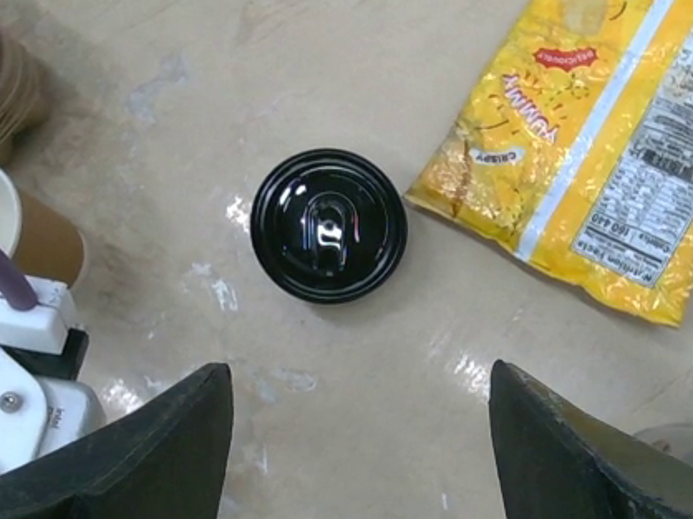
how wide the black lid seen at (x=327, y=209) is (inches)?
3.6in
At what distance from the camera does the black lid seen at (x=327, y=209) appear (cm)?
38.7cm
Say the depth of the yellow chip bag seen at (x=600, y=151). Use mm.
375mm
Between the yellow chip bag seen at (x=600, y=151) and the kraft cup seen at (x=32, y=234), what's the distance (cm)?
33.6cm
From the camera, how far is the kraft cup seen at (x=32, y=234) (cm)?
38.3cm
